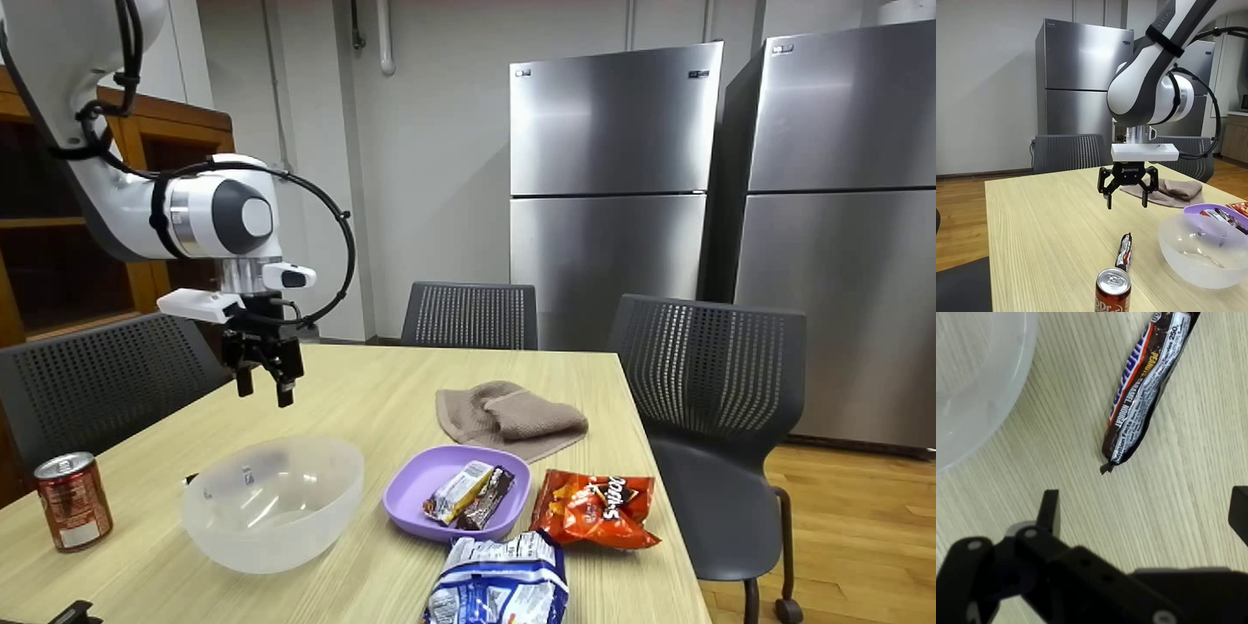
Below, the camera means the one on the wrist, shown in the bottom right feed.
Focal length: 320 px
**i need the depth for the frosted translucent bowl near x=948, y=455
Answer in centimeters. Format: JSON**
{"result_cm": 19.2}

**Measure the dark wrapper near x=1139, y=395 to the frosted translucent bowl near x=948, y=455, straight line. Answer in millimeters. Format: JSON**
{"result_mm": 135}

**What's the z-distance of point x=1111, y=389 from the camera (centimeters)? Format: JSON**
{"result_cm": 25.3}

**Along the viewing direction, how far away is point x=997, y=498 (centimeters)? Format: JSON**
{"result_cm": 27.9}

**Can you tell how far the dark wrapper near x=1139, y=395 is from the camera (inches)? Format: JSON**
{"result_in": 9.0}

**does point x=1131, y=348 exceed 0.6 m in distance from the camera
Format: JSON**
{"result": false}

